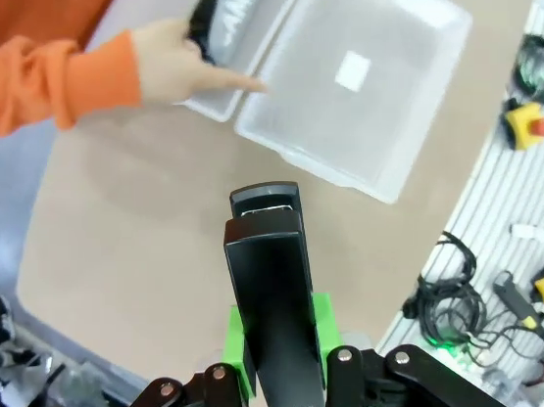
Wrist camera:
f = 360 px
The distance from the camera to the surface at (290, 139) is 47.6 cm.
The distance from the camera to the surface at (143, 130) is 47.4 cm.
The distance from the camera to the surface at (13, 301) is 142.2 cm.
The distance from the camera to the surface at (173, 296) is 50.5 cm.
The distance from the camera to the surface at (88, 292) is 50.3 cm.
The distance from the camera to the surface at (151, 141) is 47.6 cm.
